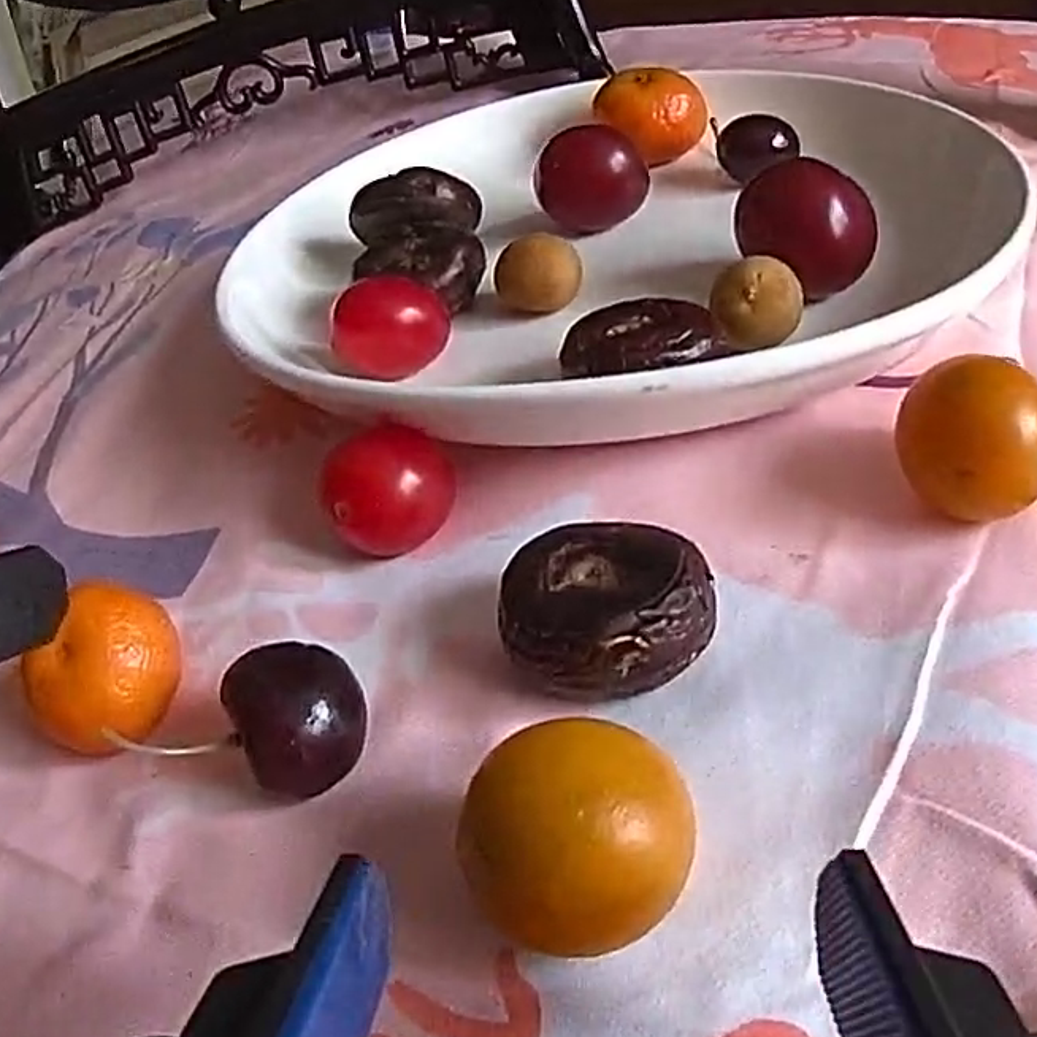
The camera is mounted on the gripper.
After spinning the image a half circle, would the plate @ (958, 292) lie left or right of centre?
left
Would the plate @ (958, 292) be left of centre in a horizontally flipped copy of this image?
yes
